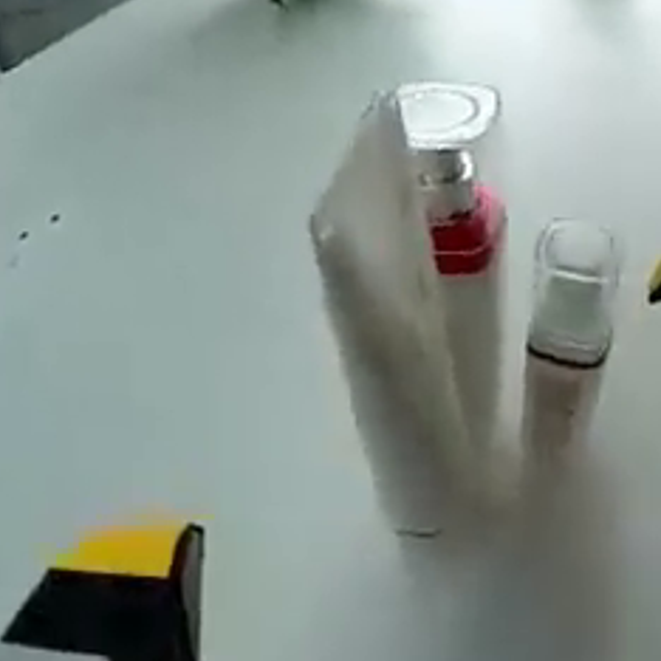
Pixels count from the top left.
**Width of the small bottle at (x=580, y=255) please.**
~2.9 cm

